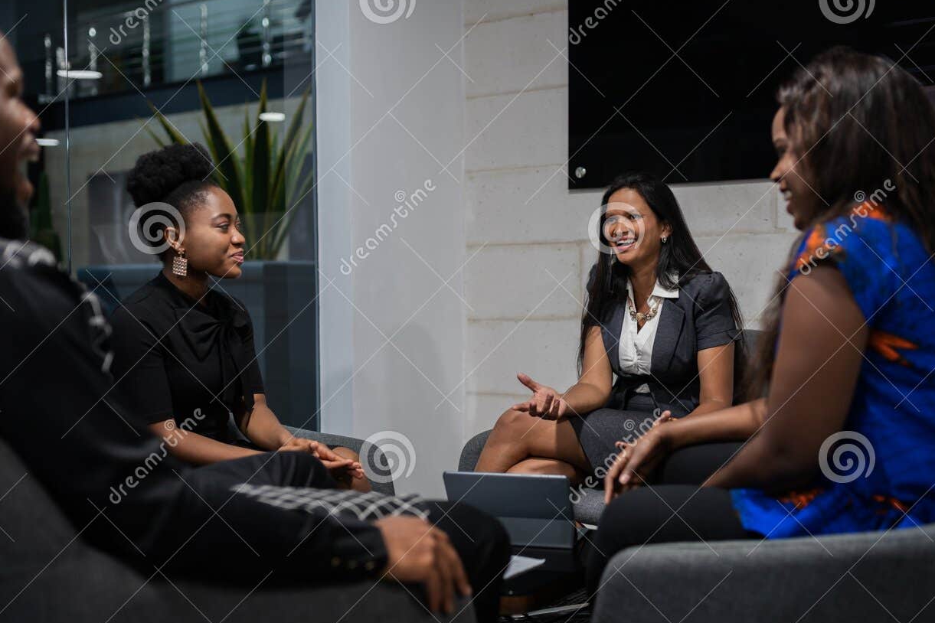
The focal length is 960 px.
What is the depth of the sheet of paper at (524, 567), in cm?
182.8
